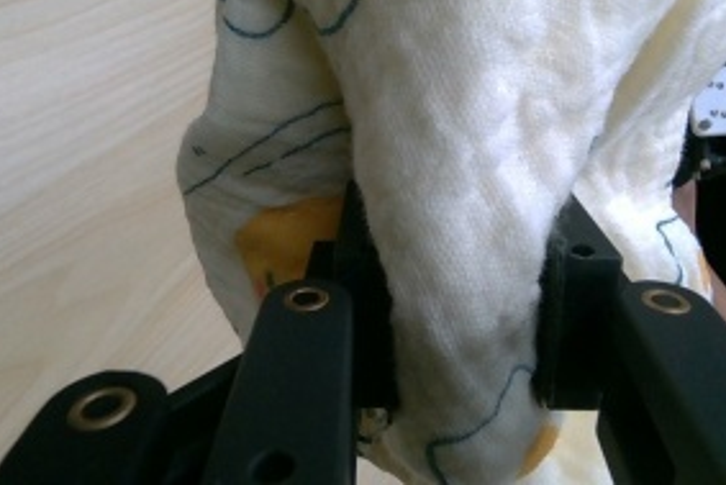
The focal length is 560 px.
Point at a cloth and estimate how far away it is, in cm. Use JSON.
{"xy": [483, 19], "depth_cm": 6.9}
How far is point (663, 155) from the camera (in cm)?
10.4
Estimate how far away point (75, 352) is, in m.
0.216
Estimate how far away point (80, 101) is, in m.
0.252
